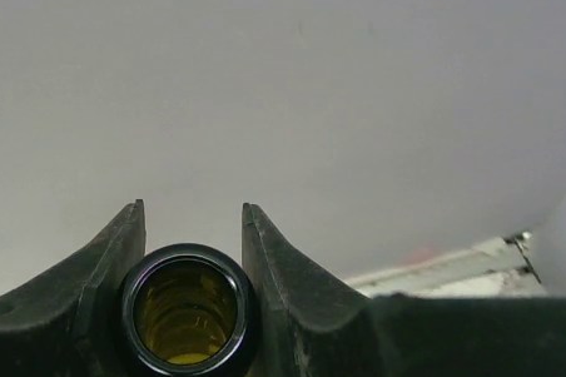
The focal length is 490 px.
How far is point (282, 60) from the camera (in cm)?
23.5
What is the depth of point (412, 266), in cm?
45.0
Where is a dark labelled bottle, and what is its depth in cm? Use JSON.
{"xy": [189, 312], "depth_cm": 11.4}
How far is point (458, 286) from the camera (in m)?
0.432
